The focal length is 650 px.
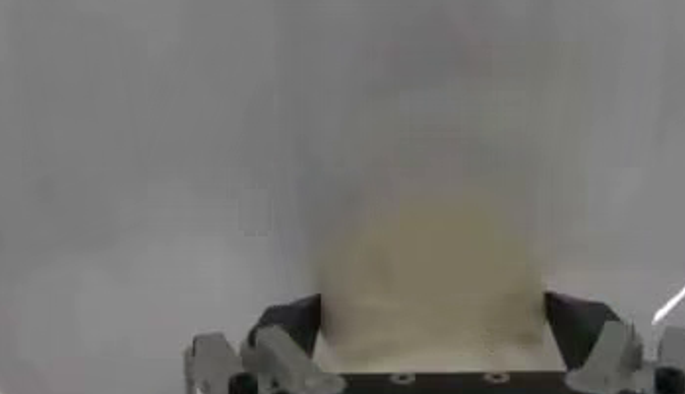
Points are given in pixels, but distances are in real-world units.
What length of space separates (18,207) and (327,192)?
0.316 feet

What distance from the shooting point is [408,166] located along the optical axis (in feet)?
0.772

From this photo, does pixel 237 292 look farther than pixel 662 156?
No

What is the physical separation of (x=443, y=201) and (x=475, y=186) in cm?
1.6

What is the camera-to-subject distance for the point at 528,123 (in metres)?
0.240

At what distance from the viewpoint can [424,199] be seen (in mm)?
245

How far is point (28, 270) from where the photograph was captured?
0.686 feet

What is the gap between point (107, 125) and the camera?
21.2cm

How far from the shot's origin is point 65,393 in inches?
8.33

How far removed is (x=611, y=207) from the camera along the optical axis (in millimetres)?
251

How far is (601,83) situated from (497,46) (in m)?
0.046

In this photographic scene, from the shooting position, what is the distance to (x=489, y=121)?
23.7 cm

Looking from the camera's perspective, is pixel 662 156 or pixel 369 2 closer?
pixel 369 2

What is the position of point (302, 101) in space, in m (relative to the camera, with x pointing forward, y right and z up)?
(0.224, -0.013, 0.033)

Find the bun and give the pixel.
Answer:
(420,262)

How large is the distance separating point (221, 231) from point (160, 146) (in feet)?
0.112

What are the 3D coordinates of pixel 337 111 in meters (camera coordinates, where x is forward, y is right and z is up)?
(0.227, -0.001, 0.030)
